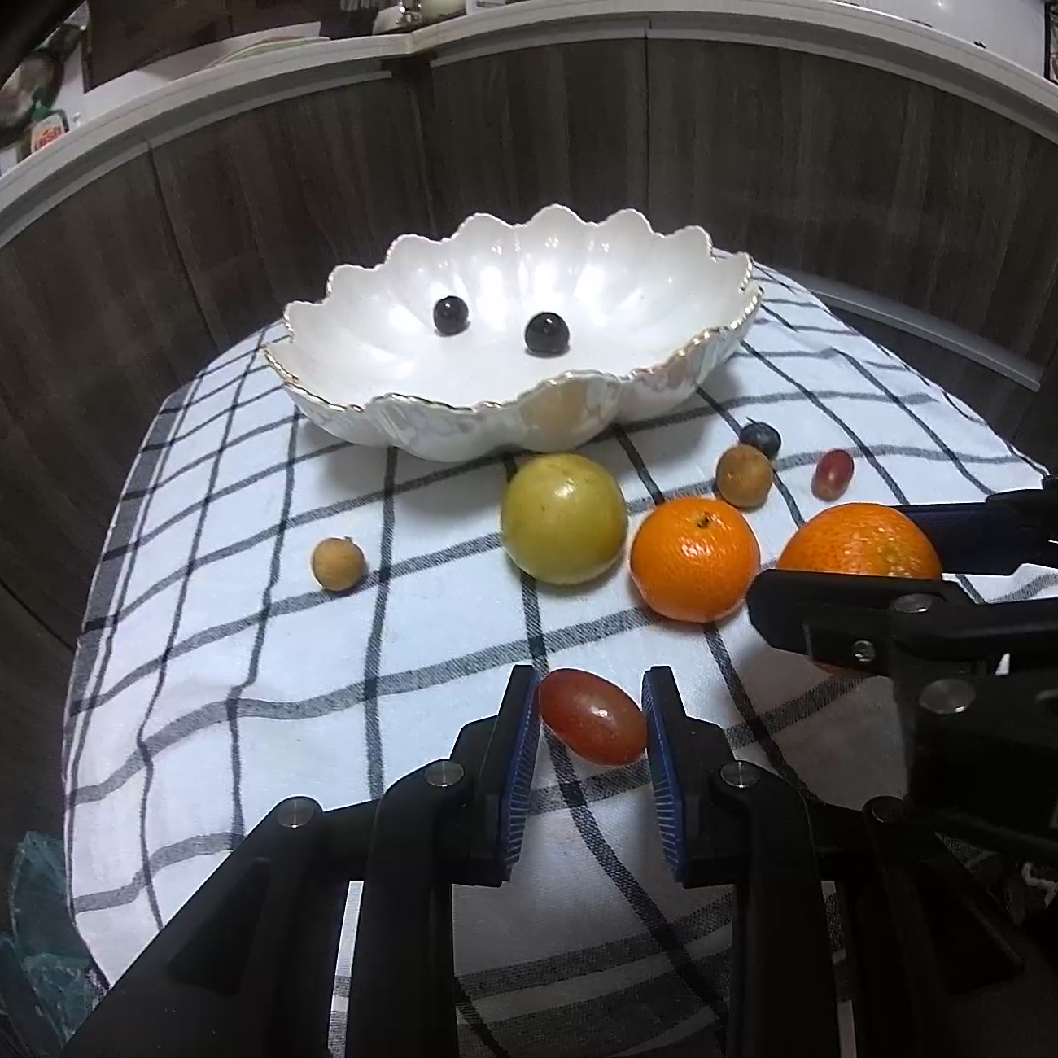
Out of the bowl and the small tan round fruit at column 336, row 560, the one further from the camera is the bowl.
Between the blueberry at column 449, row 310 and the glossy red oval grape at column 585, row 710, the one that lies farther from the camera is the blueberry.
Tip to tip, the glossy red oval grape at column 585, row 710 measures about 1 inch.
